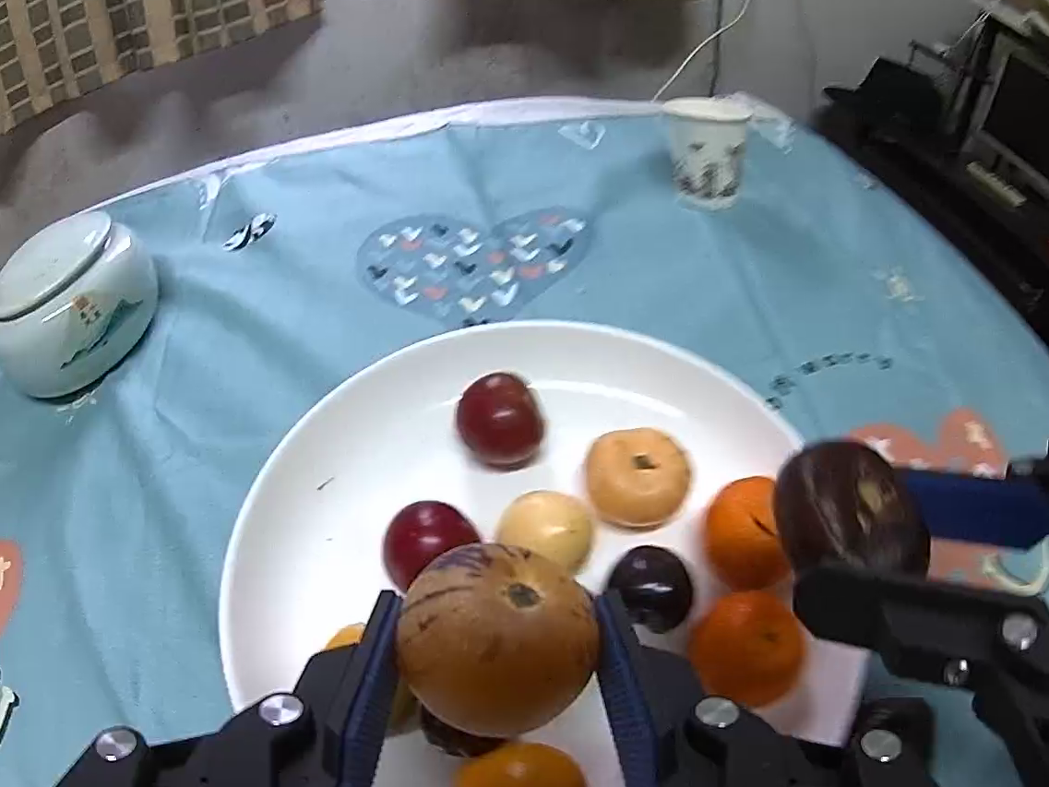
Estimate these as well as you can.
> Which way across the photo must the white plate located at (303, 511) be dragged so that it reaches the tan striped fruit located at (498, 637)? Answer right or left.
right
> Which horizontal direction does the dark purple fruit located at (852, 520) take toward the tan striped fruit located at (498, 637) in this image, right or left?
left
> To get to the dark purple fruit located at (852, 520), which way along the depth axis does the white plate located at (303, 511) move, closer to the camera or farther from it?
closer
